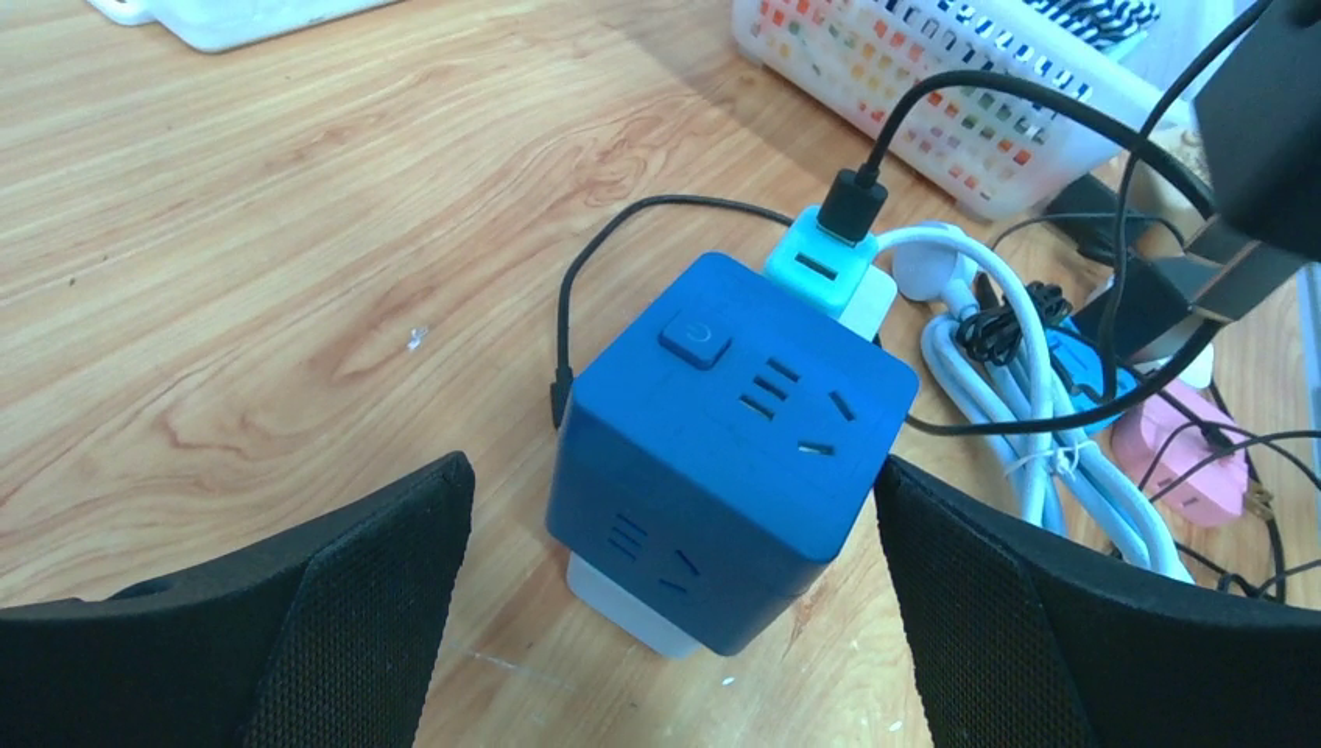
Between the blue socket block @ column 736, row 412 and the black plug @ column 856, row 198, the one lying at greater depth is the black plug.
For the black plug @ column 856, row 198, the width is 1.5 cm.
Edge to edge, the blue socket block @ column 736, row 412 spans 5.7 cm.
